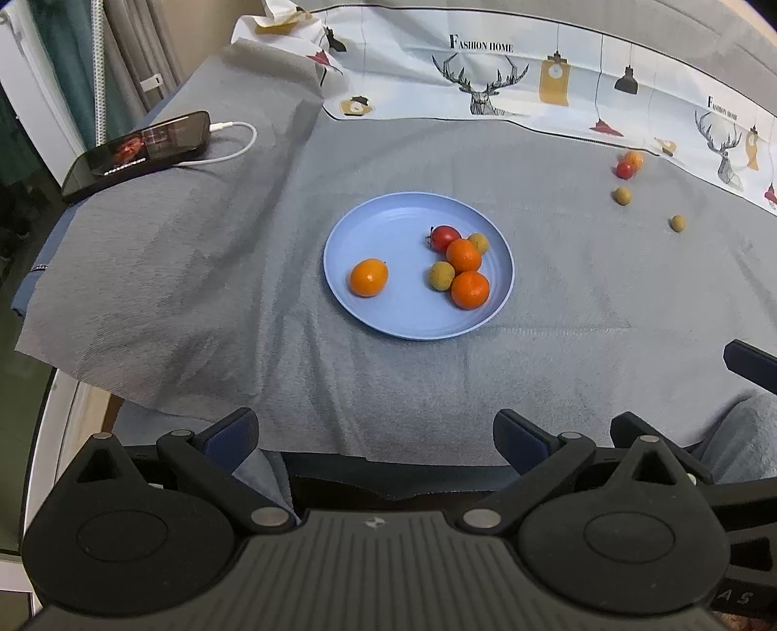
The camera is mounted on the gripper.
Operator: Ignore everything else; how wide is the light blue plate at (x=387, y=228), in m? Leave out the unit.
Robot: 0.192
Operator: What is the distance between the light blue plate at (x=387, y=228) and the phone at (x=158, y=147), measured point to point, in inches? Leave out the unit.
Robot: 10.1
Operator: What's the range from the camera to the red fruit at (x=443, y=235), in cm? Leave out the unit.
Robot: 36.2
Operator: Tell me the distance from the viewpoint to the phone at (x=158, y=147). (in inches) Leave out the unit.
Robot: 9.8
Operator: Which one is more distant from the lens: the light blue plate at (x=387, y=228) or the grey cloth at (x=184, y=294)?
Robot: light blue plate
